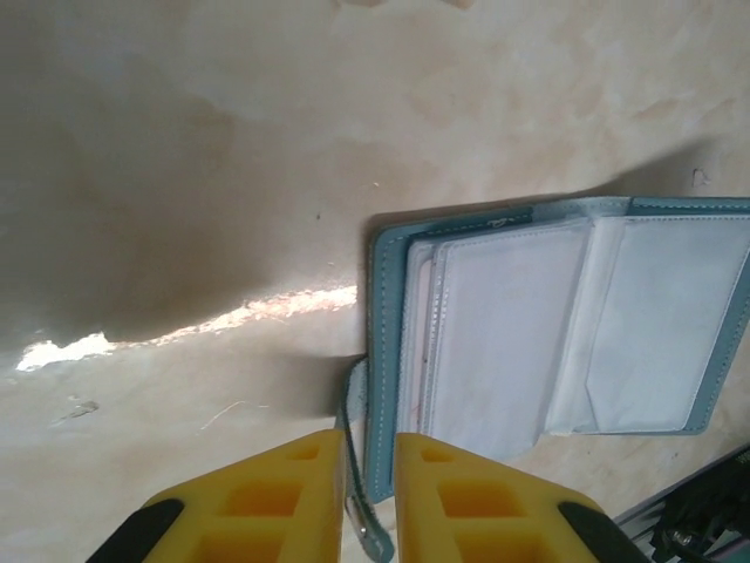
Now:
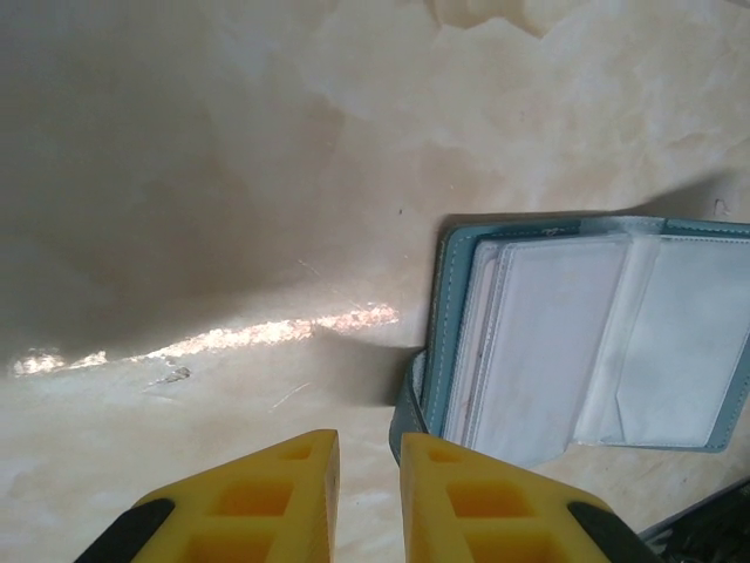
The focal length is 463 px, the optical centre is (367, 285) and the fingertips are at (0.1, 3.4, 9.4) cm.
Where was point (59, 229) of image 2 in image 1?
out of view
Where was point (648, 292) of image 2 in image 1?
[615, 278]
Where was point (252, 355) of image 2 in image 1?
[167, 380]
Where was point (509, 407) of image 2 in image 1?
[465, 408]
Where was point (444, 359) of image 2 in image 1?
[386, 366]
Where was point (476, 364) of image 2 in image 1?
[422, 369]
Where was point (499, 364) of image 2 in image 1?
[449, 366]
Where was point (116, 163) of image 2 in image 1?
out of view
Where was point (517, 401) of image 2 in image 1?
[473, 401]
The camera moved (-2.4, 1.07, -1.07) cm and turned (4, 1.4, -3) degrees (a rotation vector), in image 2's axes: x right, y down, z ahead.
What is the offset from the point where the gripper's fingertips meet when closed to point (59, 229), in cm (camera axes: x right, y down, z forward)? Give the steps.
In image 1: out of view, so can't triangulate
Estimated depth ≈ 9.3 cm
Right of the camera = (x − centre x) × depth / focal length = (59 − 367) × 9.3 / 463 = -6.2 cm
Down from the camera = (y − centre y) × depth / focal length = (229 − 285) × 9.3 / 463 = -1.1 cm
Offset = (right, down, depth) − fingertips = (-6.2, -1.1, 9.3) − (0.1, 3.4, 9.4) = (-6.3, -4.5, -0.1) cm
Between the fingers? no
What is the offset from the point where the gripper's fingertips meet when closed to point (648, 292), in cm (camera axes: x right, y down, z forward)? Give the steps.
In image 1: (615, 278)
Lens distortion: small
Without the rotation = (615, 278) rotated by (-4, -1.4, 3) degrees = (600, 323)
Disparity in x = 600 − 648 = -48 px
Pixels from centre = 600 − 367 = 233 px
Depth = (focal length × move right − pixels from centre × move ahead) / disparity = (463 × (-2.4) − 233 × (-1.07)) / (-48) = (-1111.2 − (-249.31)) / (-48) = -861.89 / (-48) = 18.0 cm
Right of the camera = (x − centre x) × depth / focal length = (648 − 367) × 18.0 / 463 = 10.9 cm
Down from the camera = (y − centre y) × depth / focal length = (292 − 285) × 18.0 / 463 = 0.3 cm
Offset = (right, down, depth) − fingertips = (10.9, 0.3, 18.0) − (0.1, 3.4, 9.4) = (10.8, -3.1, 8.6) cm
Between the fingers? no
